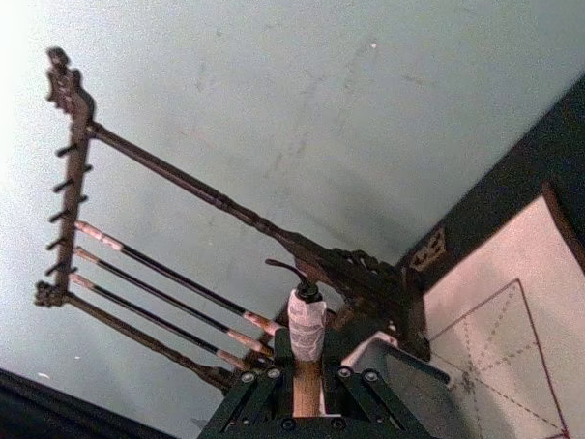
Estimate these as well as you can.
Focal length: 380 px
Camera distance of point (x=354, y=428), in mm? 107 mm
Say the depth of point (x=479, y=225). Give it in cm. 32.2 cm
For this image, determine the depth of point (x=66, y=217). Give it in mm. 367 mm
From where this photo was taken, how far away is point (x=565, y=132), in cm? 27.7 cm
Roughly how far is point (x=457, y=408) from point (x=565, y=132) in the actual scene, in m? 0.209 m
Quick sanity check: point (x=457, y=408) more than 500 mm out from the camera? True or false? false
